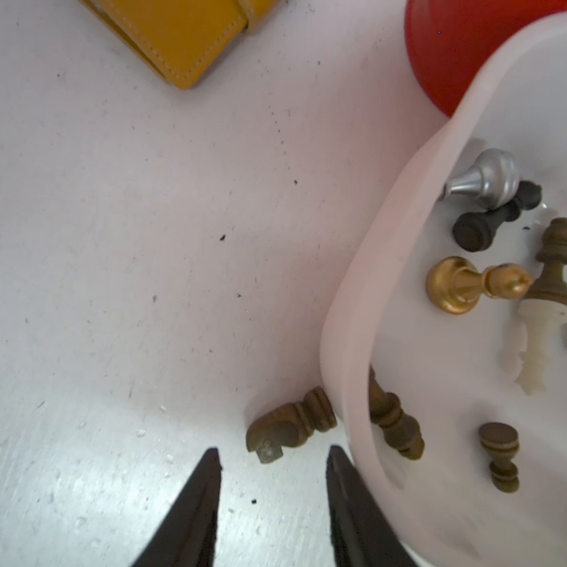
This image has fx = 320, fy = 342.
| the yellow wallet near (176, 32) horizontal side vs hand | left |
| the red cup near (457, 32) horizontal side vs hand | right |
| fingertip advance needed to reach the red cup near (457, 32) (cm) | 10 |
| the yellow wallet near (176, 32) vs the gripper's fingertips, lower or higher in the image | higher |
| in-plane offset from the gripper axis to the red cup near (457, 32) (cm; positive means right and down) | 7, -12 |
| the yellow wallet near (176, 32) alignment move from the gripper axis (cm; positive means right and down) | -4, -12 |
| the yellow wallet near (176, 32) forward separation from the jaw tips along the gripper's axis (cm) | 10 |
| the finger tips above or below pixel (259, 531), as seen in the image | above |
